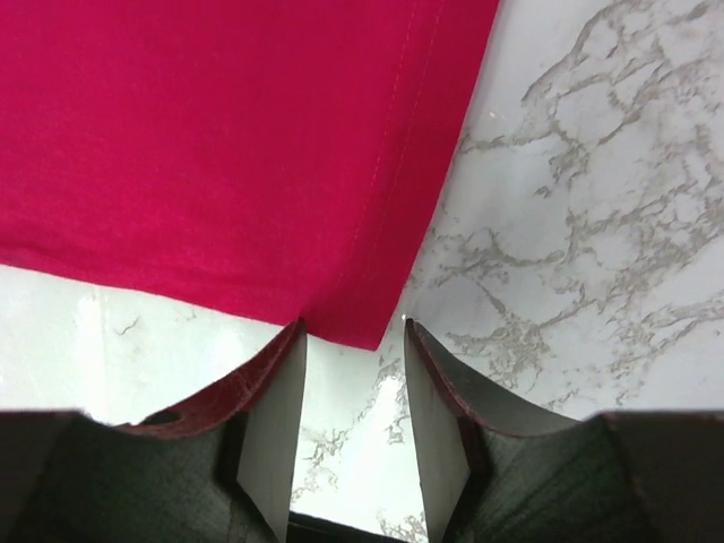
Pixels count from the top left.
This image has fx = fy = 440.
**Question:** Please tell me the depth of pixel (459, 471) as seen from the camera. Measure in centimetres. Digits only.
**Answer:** 6.9

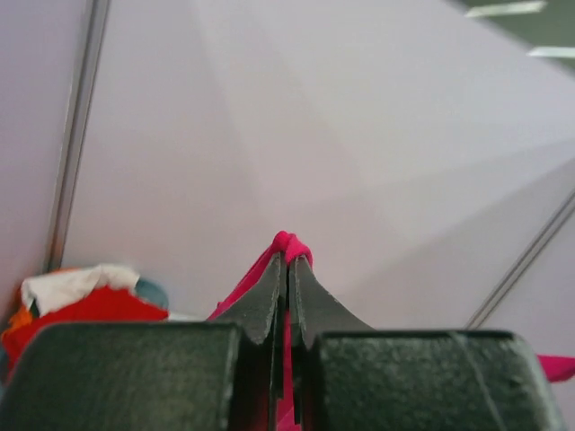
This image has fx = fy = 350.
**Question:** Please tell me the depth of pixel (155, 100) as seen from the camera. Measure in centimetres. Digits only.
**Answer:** 70.2

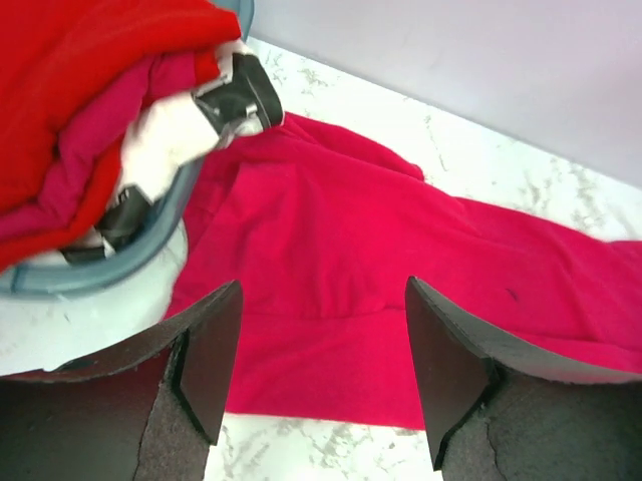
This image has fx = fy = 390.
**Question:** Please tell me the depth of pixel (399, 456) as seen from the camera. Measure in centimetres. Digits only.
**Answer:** 34.9

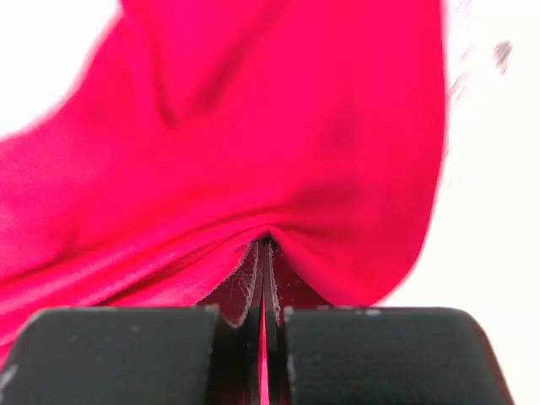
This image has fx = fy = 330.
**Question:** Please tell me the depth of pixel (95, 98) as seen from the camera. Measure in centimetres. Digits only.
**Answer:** 13.5

